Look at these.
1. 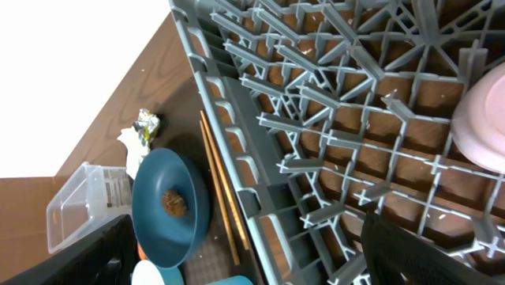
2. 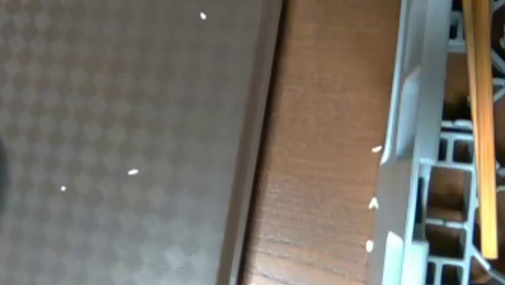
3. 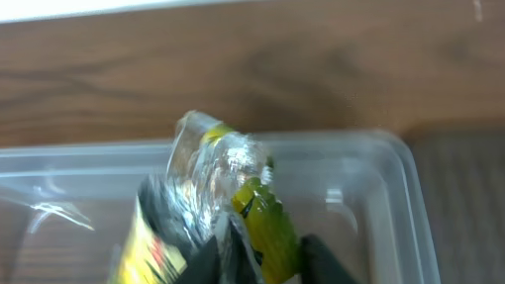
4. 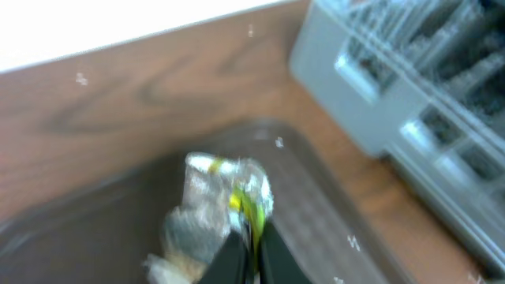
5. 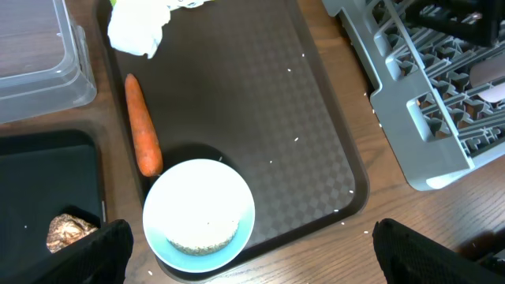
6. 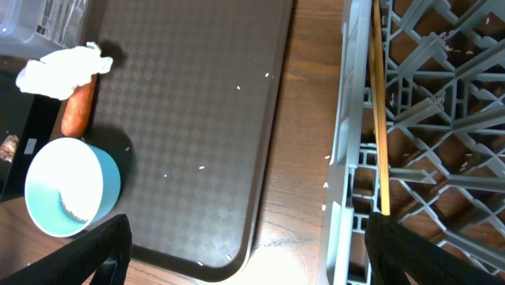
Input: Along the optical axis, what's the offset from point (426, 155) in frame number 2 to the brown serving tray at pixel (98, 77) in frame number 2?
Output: 0.134 m
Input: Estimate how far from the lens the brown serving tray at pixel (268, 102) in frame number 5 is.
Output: 0.378 m
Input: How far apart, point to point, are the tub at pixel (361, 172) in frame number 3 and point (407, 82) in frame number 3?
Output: 0.139 m
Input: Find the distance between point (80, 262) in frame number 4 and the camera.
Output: 0.201 m
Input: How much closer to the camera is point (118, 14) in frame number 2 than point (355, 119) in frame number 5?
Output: 0.084 m
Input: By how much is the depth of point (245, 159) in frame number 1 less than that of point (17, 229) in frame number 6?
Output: 0.094 m
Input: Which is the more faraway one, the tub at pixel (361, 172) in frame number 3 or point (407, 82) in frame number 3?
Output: Point (407, 82) in frame number 3
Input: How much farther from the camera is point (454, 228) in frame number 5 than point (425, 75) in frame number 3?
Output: 0.111 m
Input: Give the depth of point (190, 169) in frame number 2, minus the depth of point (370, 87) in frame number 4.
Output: 0.051 m
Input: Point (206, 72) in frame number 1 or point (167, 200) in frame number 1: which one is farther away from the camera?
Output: Point (167, 200) in frame number 1
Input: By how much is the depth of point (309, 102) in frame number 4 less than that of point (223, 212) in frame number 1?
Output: 0.077 m
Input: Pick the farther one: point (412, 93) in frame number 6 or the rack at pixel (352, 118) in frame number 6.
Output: Point (412, 93) in frame number 6
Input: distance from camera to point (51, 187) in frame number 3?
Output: 0.269 m
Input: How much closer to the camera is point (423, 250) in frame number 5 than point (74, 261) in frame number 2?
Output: 0.247 m
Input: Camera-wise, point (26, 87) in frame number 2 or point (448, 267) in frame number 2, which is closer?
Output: Point (448, 267) in frame number 2
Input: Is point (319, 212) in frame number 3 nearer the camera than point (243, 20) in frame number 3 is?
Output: Yes
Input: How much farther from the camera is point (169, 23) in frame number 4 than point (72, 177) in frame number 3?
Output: 0.104 m
